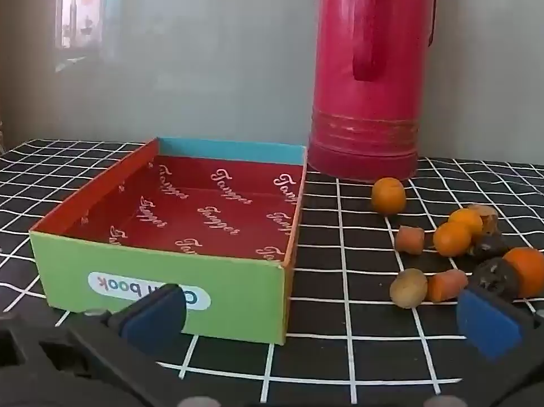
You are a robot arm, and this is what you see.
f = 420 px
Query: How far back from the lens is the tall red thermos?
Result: 0.427 metres
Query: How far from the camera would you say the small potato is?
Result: 0.268 metres
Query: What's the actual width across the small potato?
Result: 0.028 metres
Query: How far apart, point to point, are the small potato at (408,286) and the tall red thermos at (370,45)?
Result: 0.271 metres
